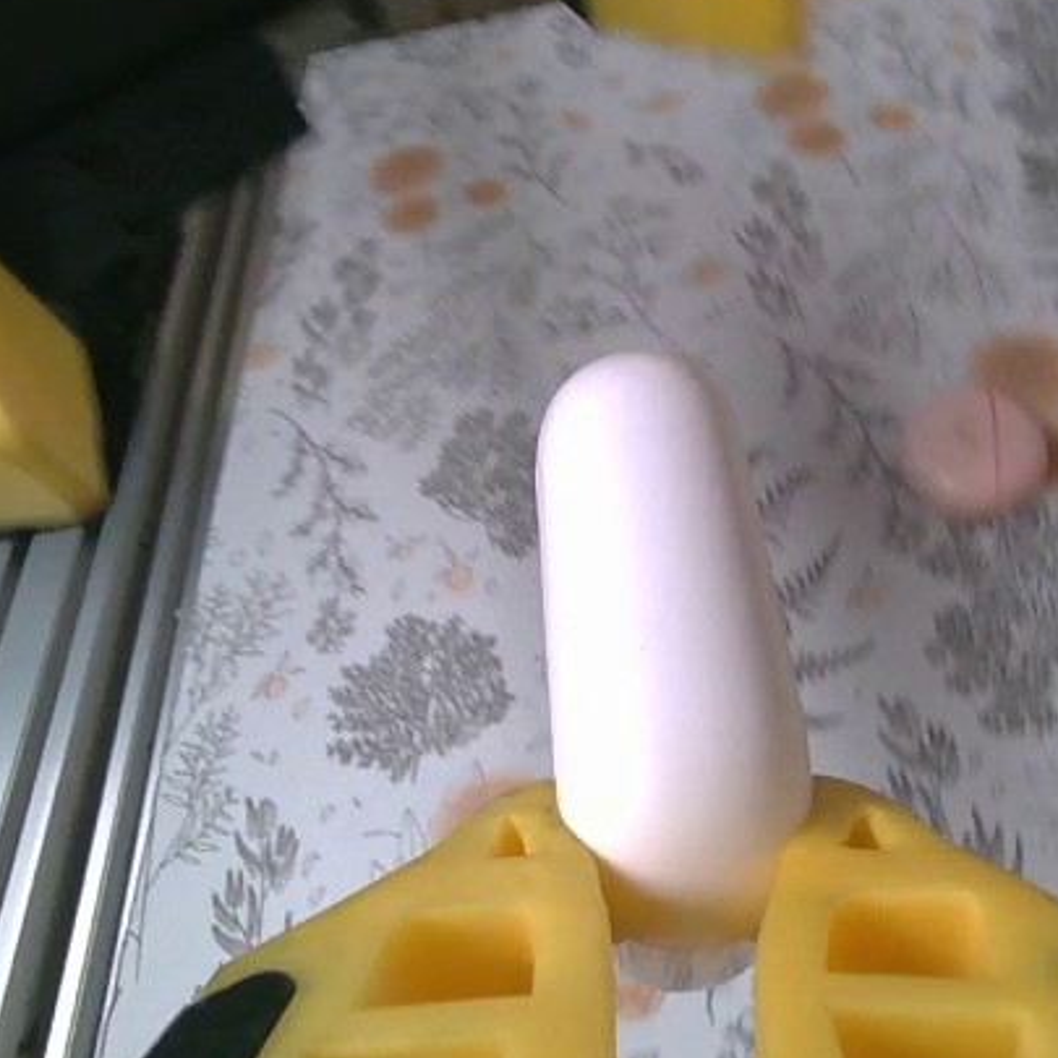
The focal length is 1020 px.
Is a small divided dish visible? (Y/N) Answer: N.
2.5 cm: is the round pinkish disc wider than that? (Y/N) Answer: Y.
